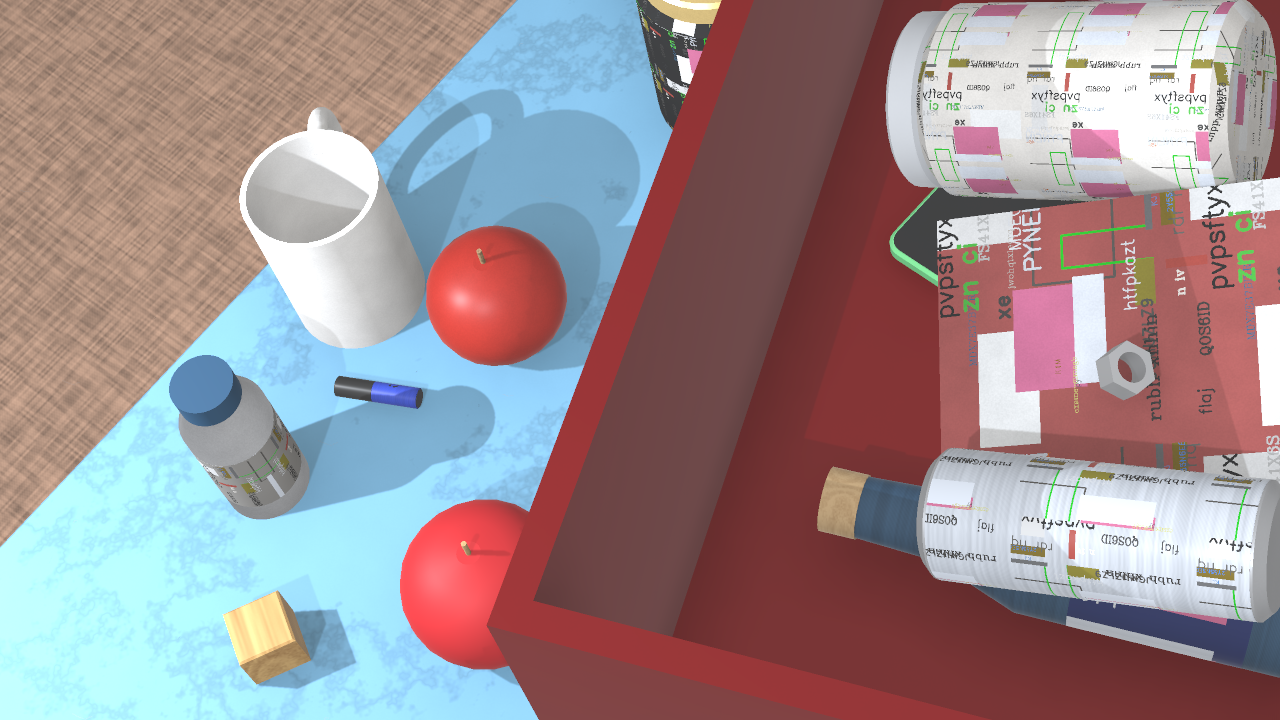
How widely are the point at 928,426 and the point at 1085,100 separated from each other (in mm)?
196

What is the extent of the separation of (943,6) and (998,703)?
0.390 metres

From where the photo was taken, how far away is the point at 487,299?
0.967m

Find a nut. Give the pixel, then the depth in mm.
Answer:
(1136, 365), 813 mm

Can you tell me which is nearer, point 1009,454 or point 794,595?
point 1009,454

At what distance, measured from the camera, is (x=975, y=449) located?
0.840 m

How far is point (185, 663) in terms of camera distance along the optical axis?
96.3cm

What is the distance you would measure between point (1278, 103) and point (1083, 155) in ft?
0.762

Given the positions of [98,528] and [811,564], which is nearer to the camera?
[811,564]

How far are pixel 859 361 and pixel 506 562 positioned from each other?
21.2 cm

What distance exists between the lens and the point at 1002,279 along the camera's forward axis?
0.853 meters

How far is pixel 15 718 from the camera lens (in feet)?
3.156

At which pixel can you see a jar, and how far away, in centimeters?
(1082, 98), 83.6 centimeters

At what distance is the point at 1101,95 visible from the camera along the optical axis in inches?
32.75

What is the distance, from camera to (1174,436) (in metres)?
0.806

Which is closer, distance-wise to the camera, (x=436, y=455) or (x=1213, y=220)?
(x=1213, y=220)

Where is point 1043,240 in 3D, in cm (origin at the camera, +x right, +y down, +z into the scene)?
(16.9, -5.0, 85.0)

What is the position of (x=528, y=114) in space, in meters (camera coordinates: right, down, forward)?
(-0.060, -0.132, 1.092)

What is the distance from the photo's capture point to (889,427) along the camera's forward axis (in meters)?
0.969
